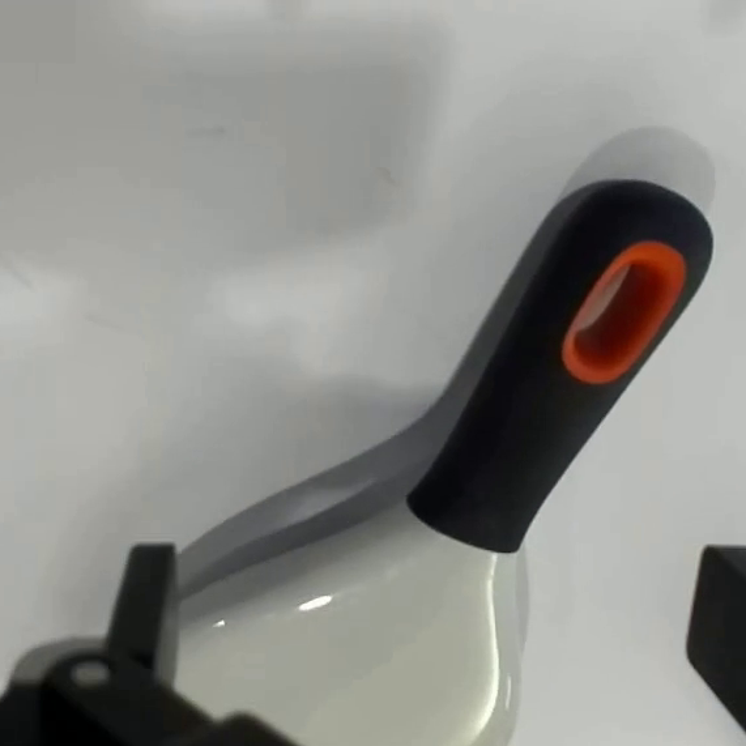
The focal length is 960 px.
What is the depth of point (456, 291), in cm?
25.3
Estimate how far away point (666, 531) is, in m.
0.304
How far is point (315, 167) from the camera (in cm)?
23.4
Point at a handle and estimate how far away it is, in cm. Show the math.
Location: (606, 276)
Opposite edges: (437, 529), (664, 189)
Size in pixels = √((664 − 437)² + (529 − 189)²) = 409 px
Actual size ≈ 9.9 cm
Distance = focal length × actual size ÷ size in pixels = 960 × 9.9 ÷ 409 = 23.2 cm
